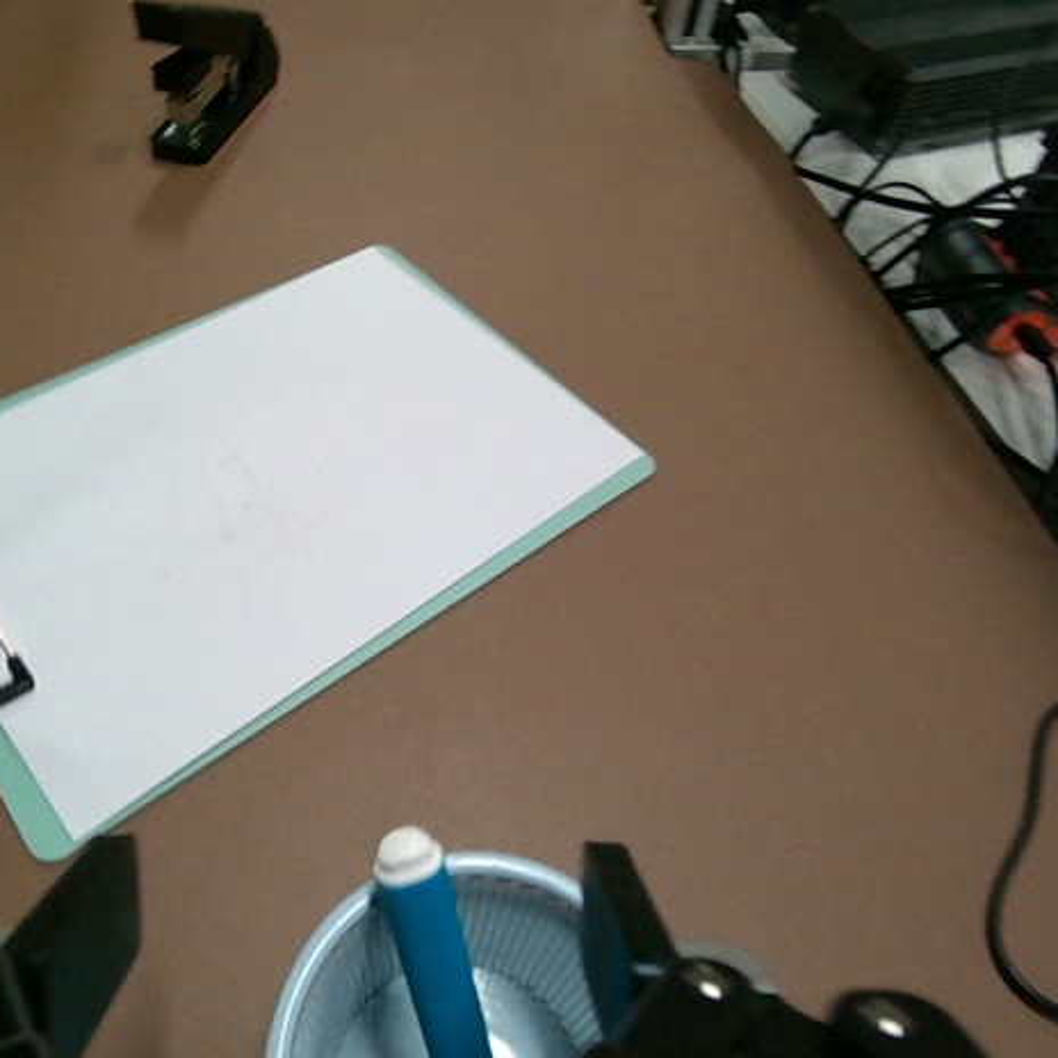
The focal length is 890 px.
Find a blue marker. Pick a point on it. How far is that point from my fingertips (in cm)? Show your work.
Where the fingertips would meet: pixel (366, 872), depth ≈ 16.4 cm
Blue marker: pixel (411, 879), depth ≈ 18.1 cm
Forward = object depth - fingertip depth = 18.1 - 16.4 = 1.7 cm
Right of the fingertips ≈ 0.8 cm
Down from the fingertips ≈ 0.8 cm
Straight-line distance = √(forward² + right² + down²) = √(1.7² + 0.8² + 0.8²) = 2.0 cm
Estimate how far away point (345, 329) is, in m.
0.468
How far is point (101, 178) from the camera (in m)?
0.550
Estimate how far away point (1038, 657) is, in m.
0.364
